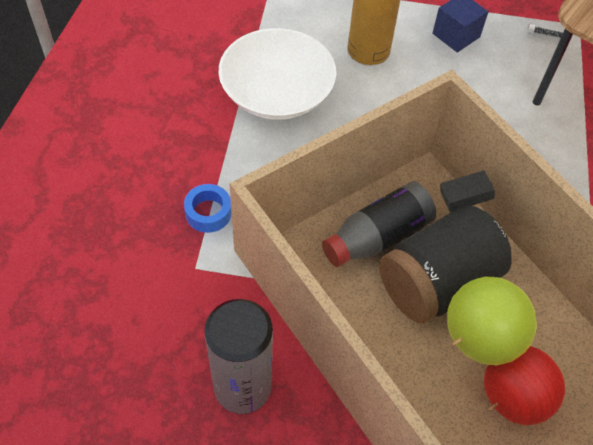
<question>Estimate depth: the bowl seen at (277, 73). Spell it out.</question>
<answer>nine hundred two millimetres</answer>
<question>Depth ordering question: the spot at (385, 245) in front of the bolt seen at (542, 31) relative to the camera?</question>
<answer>yes</answer>
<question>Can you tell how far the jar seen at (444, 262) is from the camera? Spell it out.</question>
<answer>six hundred eighty-three millimetres</answer>
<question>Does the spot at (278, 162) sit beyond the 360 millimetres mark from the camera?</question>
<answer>yes</answer>
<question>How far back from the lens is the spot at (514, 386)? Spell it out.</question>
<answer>six hundred forty millimetres</answer>
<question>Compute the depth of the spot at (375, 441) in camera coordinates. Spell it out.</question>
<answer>six hundred sixty-two millimetres</answer>
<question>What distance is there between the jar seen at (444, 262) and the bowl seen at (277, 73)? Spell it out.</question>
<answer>three hundred forty-four millimetres</answer>
